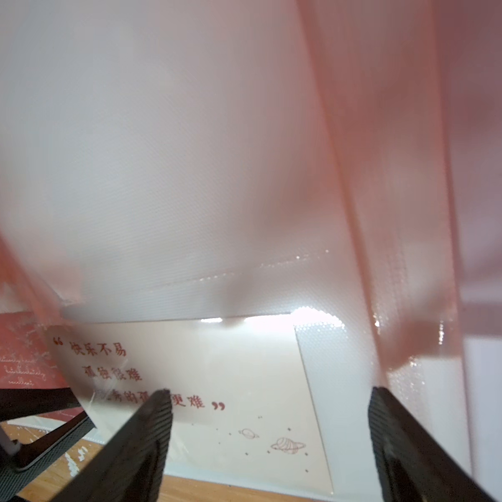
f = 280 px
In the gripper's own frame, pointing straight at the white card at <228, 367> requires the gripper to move down.
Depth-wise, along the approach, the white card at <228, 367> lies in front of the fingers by 37mm.
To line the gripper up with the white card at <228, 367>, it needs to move 23mm to the left.
